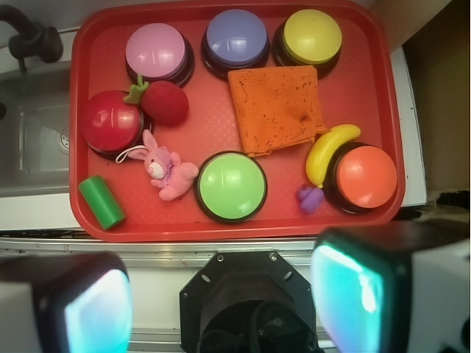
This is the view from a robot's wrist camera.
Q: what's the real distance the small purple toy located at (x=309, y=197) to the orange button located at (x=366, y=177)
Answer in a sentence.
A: It comes to 7 cm.
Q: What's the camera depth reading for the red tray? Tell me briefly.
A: Somewhere near 29 cm.
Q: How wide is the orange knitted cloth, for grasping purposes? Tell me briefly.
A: About 10 cm, judging by the image.
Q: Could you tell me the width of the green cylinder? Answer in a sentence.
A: It measures about 3 cm.
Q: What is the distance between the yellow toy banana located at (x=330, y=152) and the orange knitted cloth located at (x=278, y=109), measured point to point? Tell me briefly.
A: Around 8 cm, point to point.
